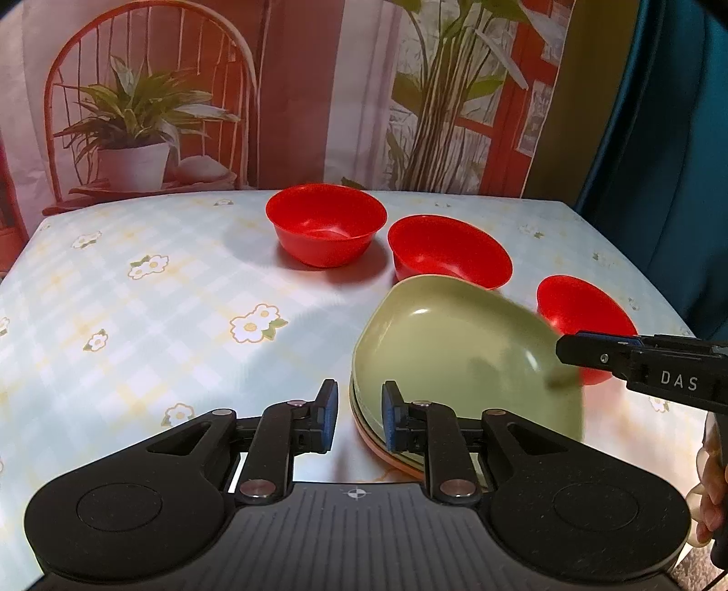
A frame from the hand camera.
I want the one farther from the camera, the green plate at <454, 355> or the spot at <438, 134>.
The spot at <438, 134>
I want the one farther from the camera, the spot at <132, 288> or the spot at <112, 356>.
The spot at <132, 288>
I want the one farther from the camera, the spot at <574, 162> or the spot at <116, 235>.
The spot at <574, 162>
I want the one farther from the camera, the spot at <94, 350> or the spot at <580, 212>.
The spot at <580, 212>
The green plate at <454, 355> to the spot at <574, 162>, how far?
Roughly 706 millimeters
